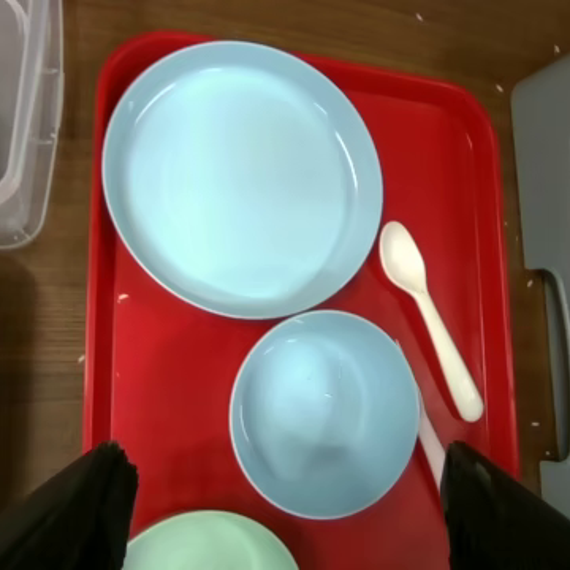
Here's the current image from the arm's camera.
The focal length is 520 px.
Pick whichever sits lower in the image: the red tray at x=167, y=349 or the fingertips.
the fingertips

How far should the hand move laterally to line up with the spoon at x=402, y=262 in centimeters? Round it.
right by 8 cm

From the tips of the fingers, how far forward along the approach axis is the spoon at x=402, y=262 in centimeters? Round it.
27 cm

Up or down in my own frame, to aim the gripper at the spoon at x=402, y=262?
down

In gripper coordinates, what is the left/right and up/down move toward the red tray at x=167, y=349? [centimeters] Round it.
left by 8 cm / down by 10 cm

